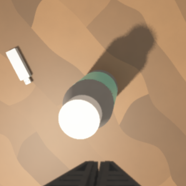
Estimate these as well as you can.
1. Do we move right or left to line up with the plug?
Left.
2. In which direction and by how much should the end effector translate sideways to align with the bottle? In mm, please.
Left: 14 millimetres.
3. Tell me the up/down offset of the plug relative to the end effector's line of sight in the wrist image. In mm, please.
Up: 29 millimetres.
